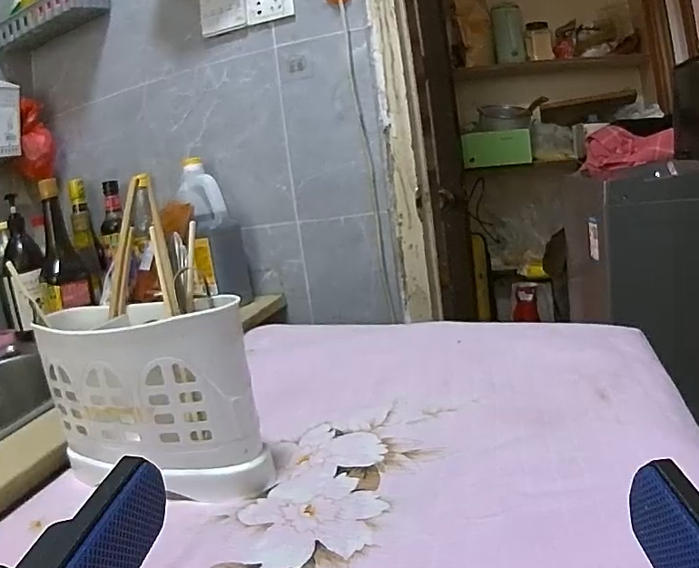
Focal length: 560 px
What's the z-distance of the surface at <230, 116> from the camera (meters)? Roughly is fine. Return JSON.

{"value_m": 0.91}

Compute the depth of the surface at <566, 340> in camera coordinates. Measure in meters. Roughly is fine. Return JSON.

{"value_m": 0.54}

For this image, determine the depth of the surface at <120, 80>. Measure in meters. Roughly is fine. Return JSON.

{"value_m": 0.95}

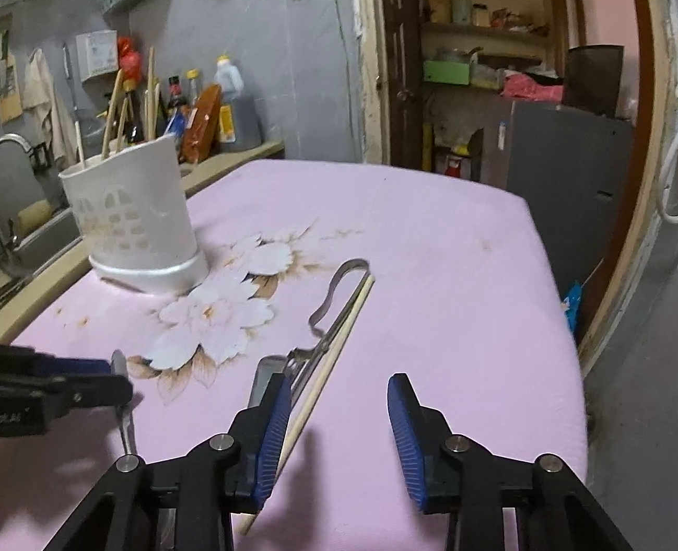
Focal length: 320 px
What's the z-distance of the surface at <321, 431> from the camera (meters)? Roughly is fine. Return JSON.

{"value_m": 0.15}

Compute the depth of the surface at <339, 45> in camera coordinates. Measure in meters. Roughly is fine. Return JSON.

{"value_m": 0.58}

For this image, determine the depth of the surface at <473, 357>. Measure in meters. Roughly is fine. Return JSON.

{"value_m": 0.17}

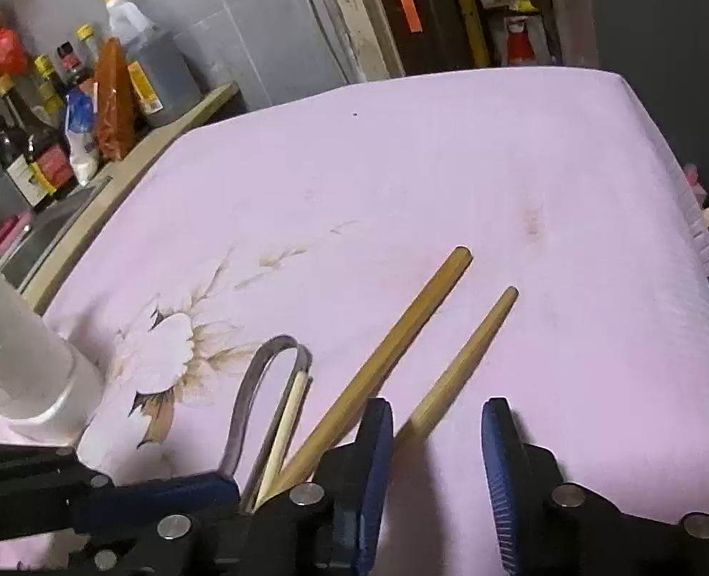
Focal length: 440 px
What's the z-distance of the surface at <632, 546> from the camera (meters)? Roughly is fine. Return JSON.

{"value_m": 0.06}

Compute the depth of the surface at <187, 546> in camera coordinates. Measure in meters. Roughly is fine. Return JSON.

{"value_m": 0.07}

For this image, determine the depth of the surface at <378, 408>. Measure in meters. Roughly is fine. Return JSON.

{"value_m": 0.12}

